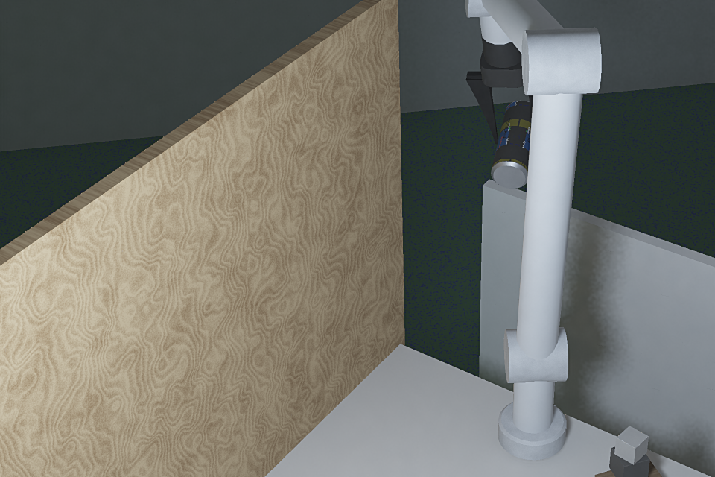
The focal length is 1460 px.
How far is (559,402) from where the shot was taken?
8.024 feet

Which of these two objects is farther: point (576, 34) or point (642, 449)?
point (642, 449)

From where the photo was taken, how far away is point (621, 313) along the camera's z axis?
2260 millimetres

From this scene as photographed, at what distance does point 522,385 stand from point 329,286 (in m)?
0.29

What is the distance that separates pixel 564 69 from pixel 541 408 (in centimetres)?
57.5

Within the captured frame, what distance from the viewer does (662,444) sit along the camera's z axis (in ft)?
7.72

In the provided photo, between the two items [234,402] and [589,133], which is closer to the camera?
[234,402]

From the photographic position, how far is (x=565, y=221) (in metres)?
1.72

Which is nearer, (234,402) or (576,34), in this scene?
(576,34)

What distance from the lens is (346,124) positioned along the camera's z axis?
1855mm

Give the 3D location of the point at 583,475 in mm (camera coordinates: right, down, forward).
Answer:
(304, 319, 1957)

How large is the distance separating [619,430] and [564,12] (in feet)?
7.32

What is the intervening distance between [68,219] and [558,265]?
0.62m

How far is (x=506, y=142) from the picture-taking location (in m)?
2.04

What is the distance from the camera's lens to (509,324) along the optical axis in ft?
7.95

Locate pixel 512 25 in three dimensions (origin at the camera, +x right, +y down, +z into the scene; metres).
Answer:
(0.179, -0.246, 1.683)

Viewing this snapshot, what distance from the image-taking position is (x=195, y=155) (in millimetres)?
1610
